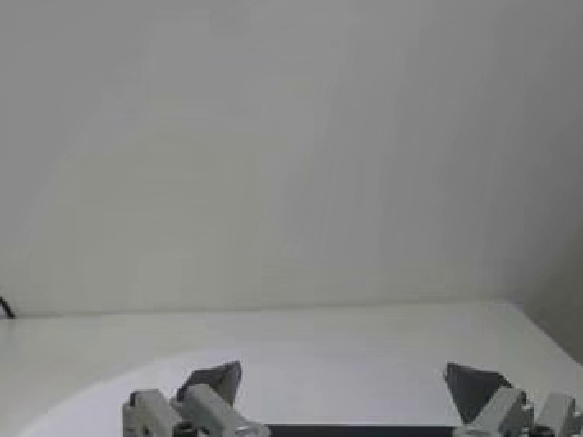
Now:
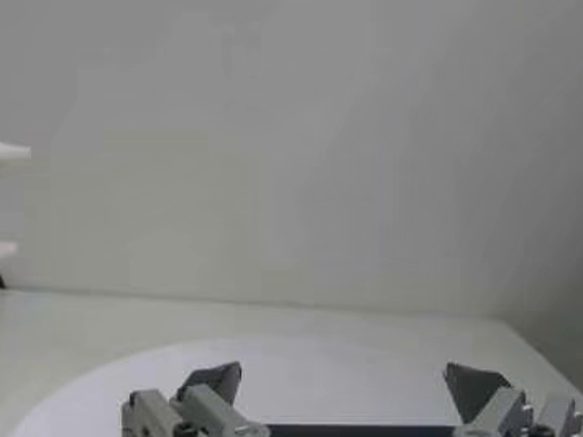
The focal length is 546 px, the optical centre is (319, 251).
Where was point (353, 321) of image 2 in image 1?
[353, 314]
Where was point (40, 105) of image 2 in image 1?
[24, 135]
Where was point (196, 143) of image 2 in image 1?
[178, 154]
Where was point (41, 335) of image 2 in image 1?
[44, 360]
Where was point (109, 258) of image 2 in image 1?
[108, 277]
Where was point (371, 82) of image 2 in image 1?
[345, 72]
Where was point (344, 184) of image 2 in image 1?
[329, 178]
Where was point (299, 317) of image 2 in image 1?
[299, 316]
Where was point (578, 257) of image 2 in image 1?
[580, 225]
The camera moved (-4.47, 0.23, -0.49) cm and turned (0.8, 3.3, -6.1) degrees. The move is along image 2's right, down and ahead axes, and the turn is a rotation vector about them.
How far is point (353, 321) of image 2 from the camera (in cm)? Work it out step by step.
Match in image 1: (353, 314)
Lens distortion: small
With the camera's turn undone = (353, 314) rotated by (-0.8, -3.3, 6.1) degrees = (314, 323)
Disparity in x = 314 − 353 = -39 px
Pixels from centre = 314 − 319 = -5 px
Depth = (focal length × move right − pixels from centre × move ahead) ÷ disparity = (546 × (-4.47) − (-5) × (-0.49)) ÷ (-39) = (-2440.62 − 2.45) ÷ (-39) = -2443.07 ÷ (-39) = 62.6 cm
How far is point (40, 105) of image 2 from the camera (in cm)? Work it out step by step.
Match in image 1: (24, 135)
Lens distortion: small
With the camera's turn undone = (24, 135) rotated by (-0.8, -3.3, 6.1) degrees = (-3, 106)
Disparity in x = -3 − 40 = -43 px
Pixels from centre = -3 − 319 = -322 px
Depth = (focal length × move right − pixels from centre × move ahead) ÷ disparity = (546 × (-4.47) − (-322) × (-0.49)) ÷ (-43) = (-2440.62 − 157.78) ÷ (-43) = -2598.4 ÷ (-43) = 60.4 cm
